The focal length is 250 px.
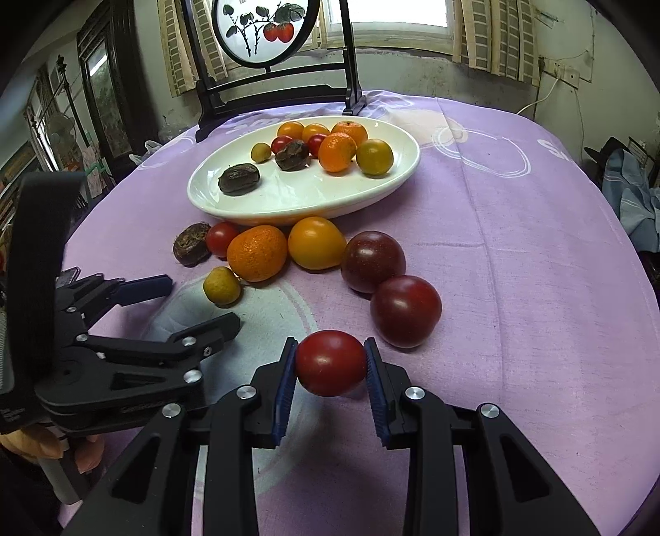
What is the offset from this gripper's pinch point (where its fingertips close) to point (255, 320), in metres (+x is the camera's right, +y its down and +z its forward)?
(-0.052, -0.010, 0.035)

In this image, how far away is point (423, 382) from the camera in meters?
0.127

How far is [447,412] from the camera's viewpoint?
65 mm

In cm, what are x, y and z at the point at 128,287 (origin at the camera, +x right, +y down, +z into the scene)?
(-15.1, 0.5, 14.5)

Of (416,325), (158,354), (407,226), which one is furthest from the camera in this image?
(407,226)

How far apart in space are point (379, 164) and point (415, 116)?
0.754 feet

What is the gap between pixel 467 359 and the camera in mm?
130

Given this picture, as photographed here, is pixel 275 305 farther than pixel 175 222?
No

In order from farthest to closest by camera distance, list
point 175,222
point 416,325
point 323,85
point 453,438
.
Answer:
point 323,85 → point 175,222 → point 416,325 → point 453,438

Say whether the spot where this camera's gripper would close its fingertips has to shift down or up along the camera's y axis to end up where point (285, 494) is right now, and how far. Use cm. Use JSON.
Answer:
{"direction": "down", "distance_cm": 7.4}

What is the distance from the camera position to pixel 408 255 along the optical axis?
7.26 inches

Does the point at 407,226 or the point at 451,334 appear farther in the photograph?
the point at 407,226

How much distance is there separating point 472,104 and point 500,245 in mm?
996

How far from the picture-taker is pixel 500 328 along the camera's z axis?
5.40 inches

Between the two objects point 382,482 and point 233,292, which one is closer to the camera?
point 382,482

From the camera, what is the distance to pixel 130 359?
87 millimetres

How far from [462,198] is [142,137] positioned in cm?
171.2

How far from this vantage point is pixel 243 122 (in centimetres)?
45.3

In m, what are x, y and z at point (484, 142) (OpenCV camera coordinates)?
(0.224, -0.204, 0.284)

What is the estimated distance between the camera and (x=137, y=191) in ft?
1.098

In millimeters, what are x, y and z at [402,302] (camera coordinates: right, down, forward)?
(35, 10, 124)

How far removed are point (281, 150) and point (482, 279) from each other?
9.74 inches

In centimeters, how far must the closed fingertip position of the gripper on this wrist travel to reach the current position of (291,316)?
4.6

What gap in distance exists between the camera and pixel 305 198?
0.231 m

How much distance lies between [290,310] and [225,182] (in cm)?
16.7

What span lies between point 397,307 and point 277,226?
0.372ft

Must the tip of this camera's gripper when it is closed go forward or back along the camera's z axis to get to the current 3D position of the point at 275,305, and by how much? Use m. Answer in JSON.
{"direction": "forward", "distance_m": 0.040}
